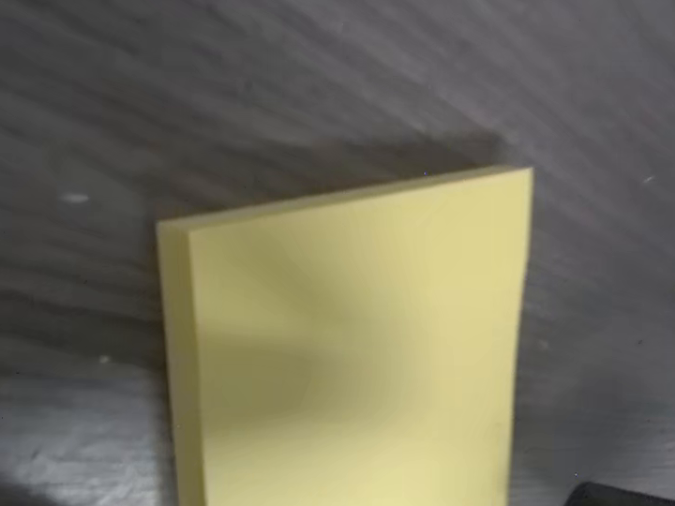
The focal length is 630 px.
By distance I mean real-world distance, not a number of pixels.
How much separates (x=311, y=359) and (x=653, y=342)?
0.160 meters

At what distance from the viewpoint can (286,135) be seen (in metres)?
0.097

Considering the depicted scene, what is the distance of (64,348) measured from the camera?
83 millimetres

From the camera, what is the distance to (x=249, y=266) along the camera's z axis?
8.6 cm

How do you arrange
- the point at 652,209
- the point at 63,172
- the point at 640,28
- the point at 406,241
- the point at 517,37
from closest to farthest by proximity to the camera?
the point at 63,172
the point at 406,241
the point at 517,37
the point at 640,28
the point at 652,209

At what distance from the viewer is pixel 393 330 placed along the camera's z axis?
0.107 m

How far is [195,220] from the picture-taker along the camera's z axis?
0.287 feet

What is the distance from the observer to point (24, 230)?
3.00 inches

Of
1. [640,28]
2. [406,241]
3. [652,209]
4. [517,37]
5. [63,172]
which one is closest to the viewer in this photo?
[63,172]

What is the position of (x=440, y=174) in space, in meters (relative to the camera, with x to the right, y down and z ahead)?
(0.020, -0.014, 0.122)

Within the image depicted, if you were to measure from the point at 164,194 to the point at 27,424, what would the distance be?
3.4cm

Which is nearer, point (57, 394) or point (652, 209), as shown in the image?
point (57, 394)

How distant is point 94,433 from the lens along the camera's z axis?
3.46 inches

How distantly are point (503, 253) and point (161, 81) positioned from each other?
0.072 m

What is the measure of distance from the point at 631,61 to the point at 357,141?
0.090 metres

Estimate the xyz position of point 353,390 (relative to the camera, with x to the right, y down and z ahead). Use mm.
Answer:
(3, 22, 104)

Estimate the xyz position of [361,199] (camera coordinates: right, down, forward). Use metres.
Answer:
(0.004, -0.007, 0.097)

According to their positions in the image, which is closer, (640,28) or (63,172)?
(63,172)

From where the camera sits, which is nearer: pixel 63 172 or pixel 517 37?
pixel 63 172

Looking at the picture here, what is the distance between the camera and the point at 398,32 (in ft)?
0.351

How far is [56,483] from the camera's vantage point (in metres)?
0.086

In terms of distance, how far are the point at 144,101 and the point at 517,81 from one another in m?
0.080
